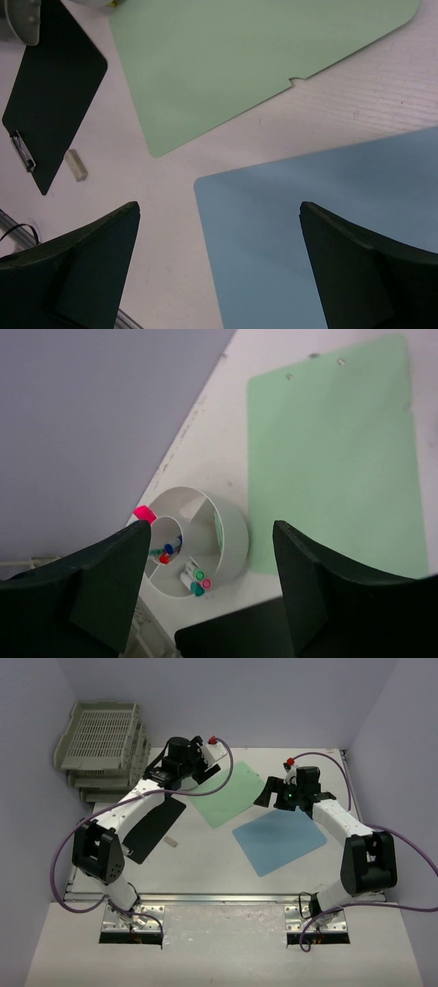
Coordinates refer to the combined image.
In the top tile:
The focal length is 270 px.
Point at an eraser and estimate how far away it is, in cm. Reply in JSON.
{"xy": [75, 165], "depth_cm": 43.3}
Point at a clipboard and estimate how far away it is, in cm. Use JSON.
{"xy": [55, 89], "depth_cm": 46.3}
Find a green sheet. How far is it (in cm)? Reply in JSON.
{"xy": [246, 68], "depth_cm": 27.3}
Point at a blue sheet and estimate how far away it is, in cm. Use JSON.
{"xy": [274, 220], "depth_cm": 27.2}
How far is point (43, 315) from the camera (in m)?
0.069
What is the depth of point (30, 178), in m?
0.541
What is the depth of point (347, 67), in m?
0.225
